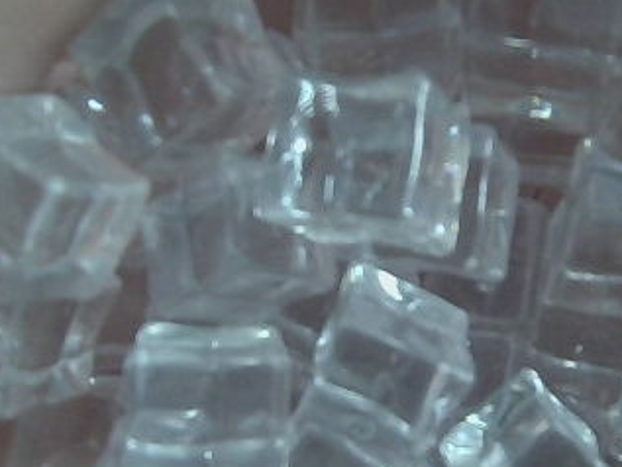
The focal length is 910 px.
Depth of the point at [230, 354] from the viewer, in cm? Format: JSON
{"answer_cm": 14.4}
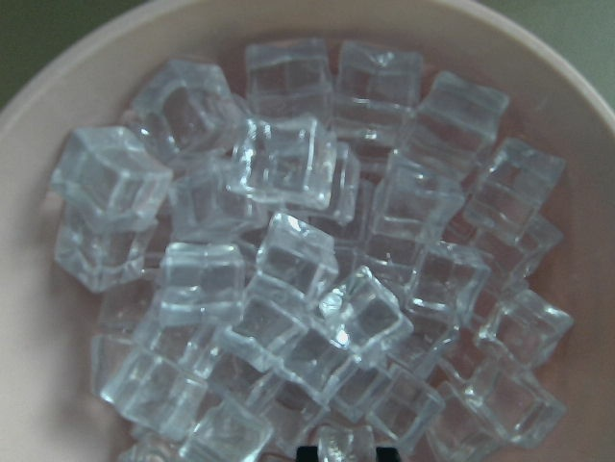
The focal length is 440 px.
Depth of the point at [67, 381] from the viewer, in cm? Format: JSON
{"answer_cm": 15.1}
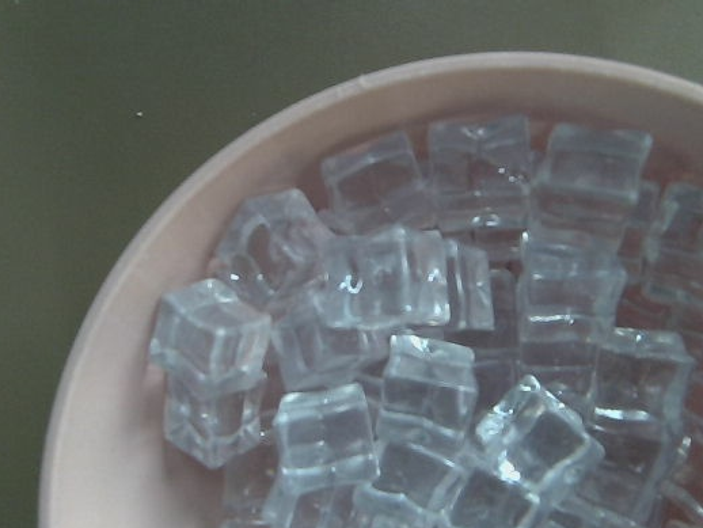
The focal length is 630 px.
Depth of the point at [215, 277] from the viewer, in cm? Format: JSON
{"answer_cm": 16.4}
